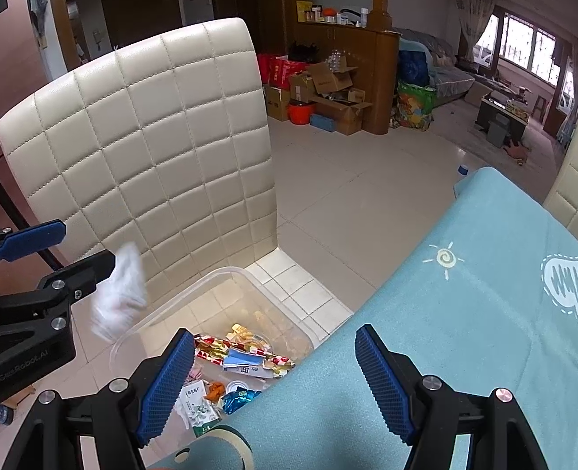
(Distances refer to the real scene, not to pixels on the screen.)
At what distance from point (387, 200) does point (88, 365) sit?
174.4 cm

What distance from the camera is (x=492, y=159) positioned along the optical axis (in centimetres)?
193.8

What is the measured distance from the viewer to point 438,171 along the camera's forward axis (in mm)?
1719

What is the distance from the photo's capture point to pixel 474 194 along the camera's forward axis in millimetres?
318

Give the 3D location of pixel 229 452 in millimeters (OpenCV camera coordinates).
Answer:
(-38, 143, 134)

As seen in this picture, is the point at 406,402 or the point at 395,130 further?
the point at 395,130

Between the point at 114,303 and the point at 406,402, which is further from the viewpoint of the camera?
the point at 114,303

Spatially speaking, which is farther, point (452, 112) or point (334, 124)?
point (452, 112)

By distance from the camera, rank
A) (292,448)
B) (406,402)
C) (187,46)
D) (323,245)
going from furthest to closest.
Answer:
(323,245) > (187,46) > (292,448) > (406,402)

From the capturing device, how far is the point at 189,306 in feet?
1.324

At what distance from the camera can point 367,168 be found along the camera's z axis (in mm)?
1696

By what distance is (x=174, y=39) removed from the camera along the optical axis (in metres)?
0.278

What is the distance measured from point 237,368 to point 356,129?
2.059m

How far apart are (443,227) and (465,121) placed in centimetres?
319.4

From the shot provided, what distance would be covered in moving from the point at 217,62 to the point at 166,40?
0.083 metres

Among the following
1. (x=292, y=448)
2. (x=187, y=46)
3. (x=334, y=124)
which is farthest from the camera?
(x=334, y=124)

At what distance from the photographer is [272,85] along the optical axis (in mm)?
2083

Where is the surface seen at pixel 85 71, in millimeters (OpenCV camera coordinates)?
(-256, -222, 230)

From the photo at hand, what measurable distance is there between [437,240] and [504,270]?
9.0 cm

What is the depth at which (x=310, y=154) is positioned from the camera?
1.814 m

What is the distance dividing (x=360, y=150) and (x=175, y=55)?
1.749m

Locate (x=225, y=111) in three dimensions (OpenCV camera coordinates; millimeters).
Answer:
(-92, -185, 370)

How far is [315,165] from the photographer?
1.718 meters
